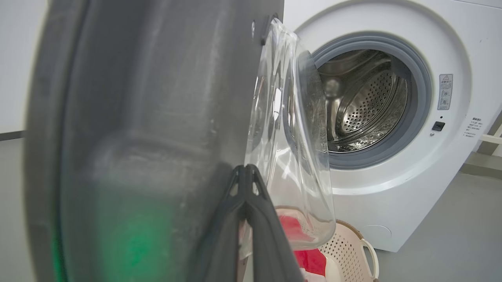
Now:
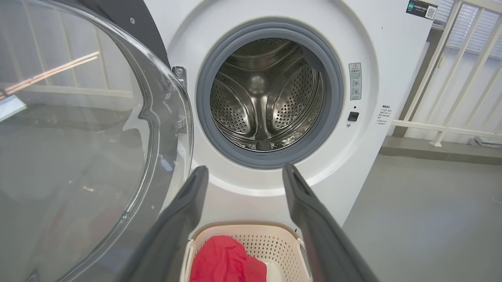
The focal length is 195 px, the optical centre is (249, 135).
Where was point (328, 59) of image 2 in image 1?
[419, 69]
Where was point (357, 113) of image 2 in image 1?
[442, 123]
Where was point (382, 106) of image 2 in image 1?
[473, 119]
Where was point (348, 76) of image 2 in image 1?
[437, 86]
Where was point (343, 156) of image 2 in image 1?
[422, 165]
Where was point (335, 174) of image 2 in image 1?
[411, 181]
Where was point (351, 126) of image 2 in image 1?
[435, 136]
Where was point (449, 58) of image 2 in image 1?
out of view
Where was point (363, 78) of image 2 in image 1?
[454, 89]
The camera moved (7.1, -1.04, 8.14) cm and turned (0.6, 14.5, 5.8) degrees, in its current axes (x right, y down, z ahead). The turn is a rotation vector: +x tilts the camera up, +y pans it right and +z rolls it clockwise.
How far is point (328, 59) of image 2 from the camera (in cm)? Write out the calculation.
Same point in image 1: (419, 69)
Lens distortion: too large to triangulate
Depth ~ 39.0 cm
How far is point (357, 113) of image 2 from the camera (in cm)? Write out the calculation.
Same point in image 1: (442, 123)
Lens distortion: too large to triangulate
Depth ~ 44.5 cm
